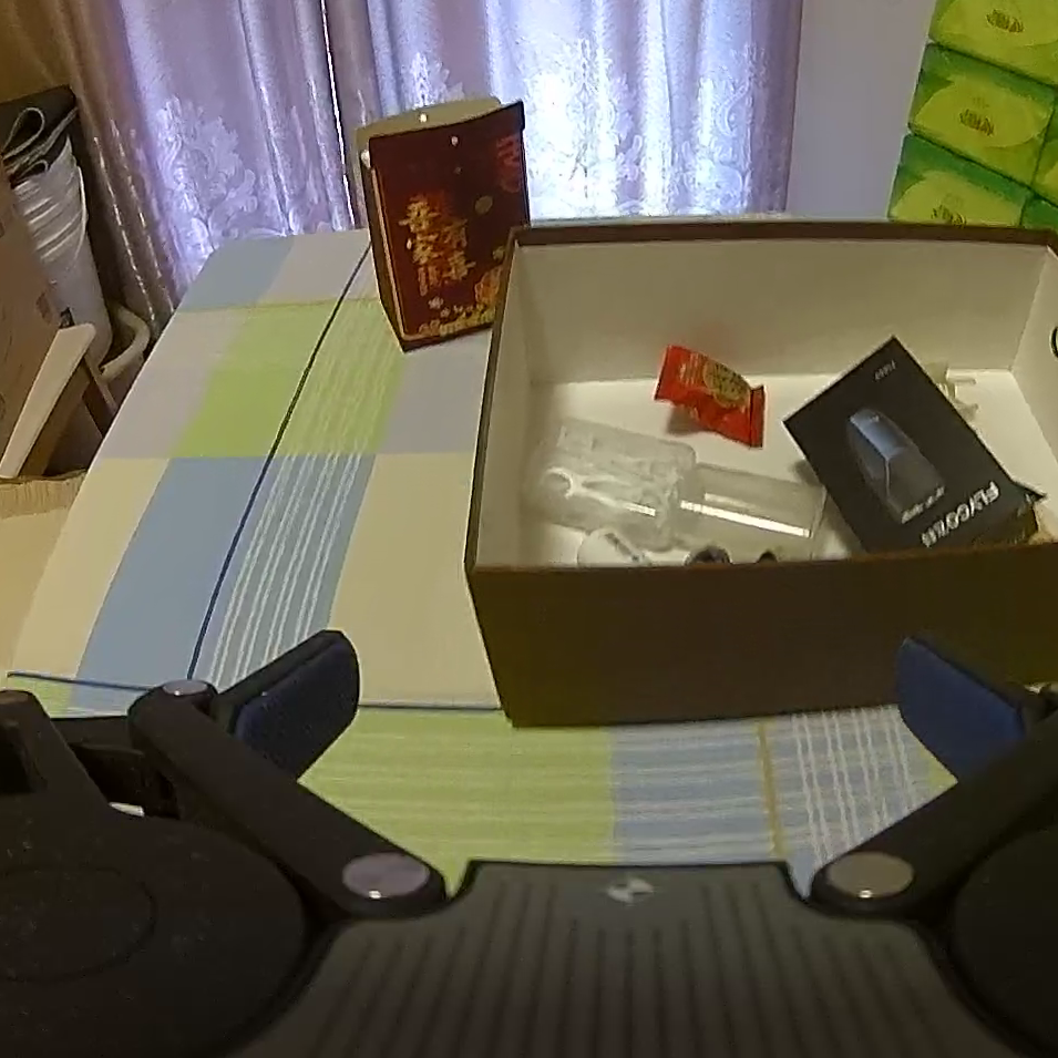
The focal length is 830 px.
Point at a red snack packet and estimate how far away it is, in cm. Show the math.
Pixel: (692, 382)
Edge pixels: (661, 370), (762, 420)
Size in pixels = √((762 - 661)² + (420 - 370)²) = 113 px
True size ≈ 7.0 cm
Distance = focal length × true size / size in pixels = 830 × 7.0 / 113 = 51.4 cm
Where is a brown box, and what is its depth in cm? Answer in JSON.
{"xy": [786, 301], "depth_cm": 49.7}
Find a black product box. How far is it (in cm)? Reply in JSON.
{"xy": [896, 456], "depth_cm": 40.0}
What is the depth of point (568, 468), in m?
0.452
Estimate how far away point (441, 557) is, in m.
0.437
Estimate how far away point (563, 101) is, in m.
1.432
